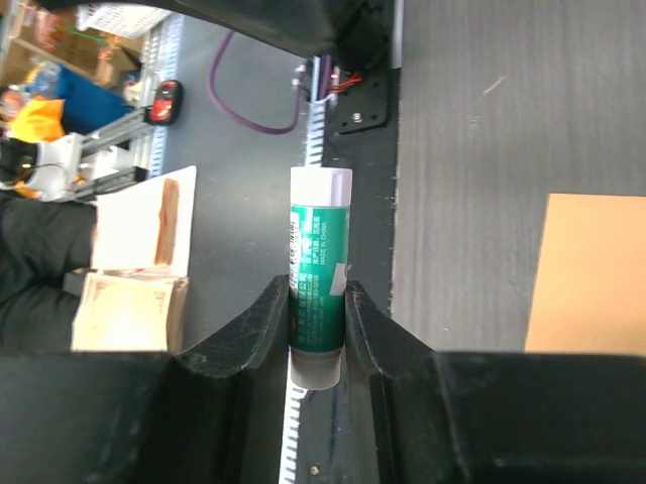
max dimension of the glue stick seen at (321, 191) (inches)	3.0
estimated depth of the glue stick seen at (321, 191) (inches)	4.7
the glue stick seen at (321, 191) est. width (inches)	0.7
